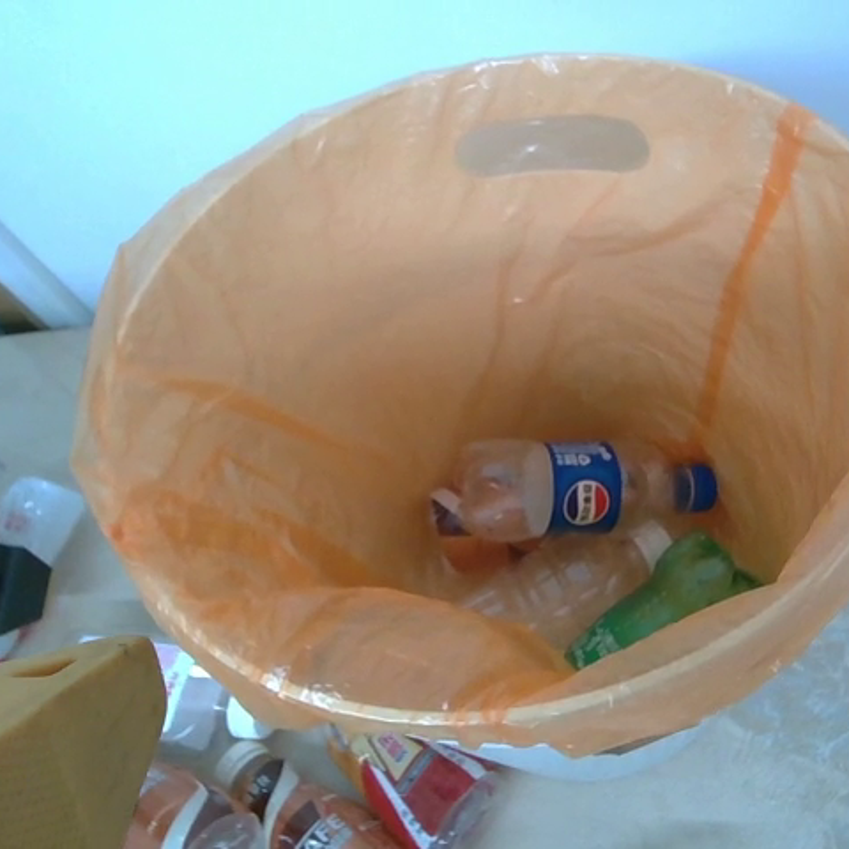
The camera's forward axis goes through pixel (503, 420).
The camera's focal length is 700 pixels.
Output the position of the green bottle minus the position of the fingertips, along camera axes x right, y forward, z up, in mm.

100, 267, -47

